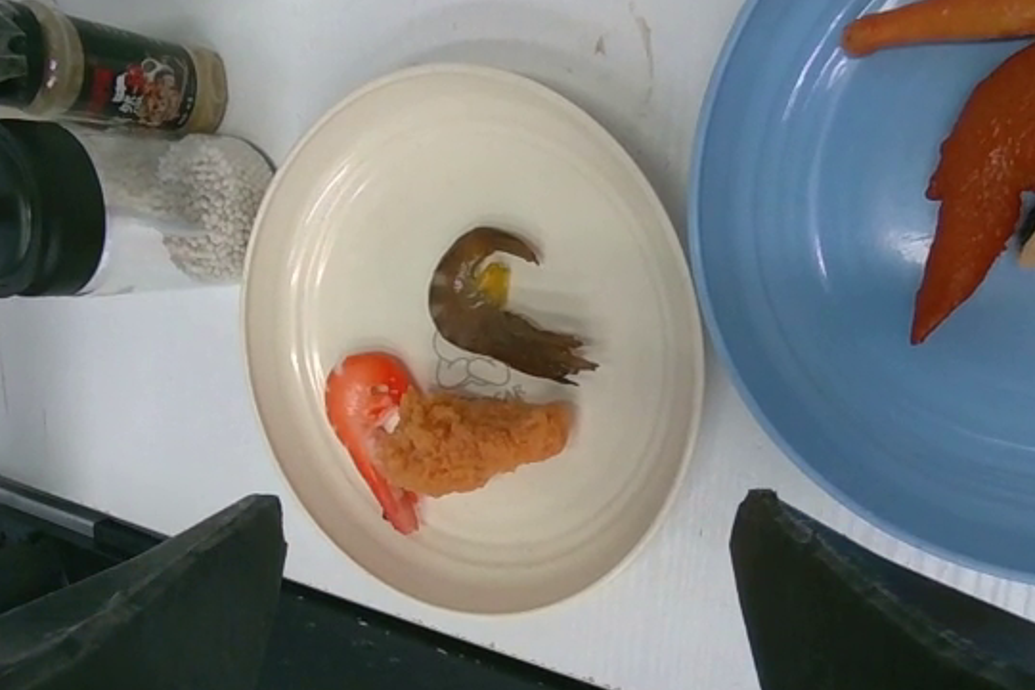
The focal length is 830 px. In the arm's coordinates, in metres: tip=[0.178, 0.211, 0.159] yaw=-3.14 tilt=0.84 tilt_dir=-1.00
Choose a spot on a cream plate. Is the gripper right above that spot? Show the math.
Cream plate: pixel (335, 153)
Going straight down, the gripper lands at: (742, 386)
Error right in the image: about -0.153 m
Error up in the image: about 0.080 m
Image right, in the arm's axes = (cos(yaw), sin(yaw)) = (cos(-3.14), sin(-3.14)) = (-1.000, -0.002)
Image up, in the arm's axes = (-sin(yaw), cos(yaw)) = (0.002, -1.000)
Move = error right * image right + error up * image up = -0.153 * (-1.000, -0.002) + 0.080 * (0.002, -1.000) = (0.153, -0.080) m
Target = tip + move = (0.178, 0.211) + (0.153, -0.080) = (0.331, 0.131) m
Length of the move = sqrt(0.153^2 + (-0.080)^2) = 0.173 m
Lined up (within 0.02 m)? 0.173 >= 0.02, so no
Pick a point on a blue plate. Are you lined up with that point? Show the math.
Blue plate: pixel (794, 421)
Going straight down, the gripper lands at: (742, 386)
Error right in the image: about 0.022 m
Error up in the image: about -0.005 m
Image right, in the arm's axes = (cos(yaw), sin(yaw)) = (cos(-3.14), sin(-3.14)) = (-1.000, -0.002)
Image up, in the arm's axes = (-sin(yaw), cos(yaw)) = (0.002, -1.000)
Move = error right * image right + error up * image up = 0.022 * (-1.000, -0.002) + (-0.005) * (0.002, -1.000) = (-0.022, 0.005) m
Target = tip + move = (0.178, 0.211) + (-0.022, 0.005) = (0.156, 0.216) m
Length of the move = sqrt((-0.022)^2 + 0.005^2) = 0.023 m
Lined up (within 0.02 m)? 0.023 >= 0.02, so no
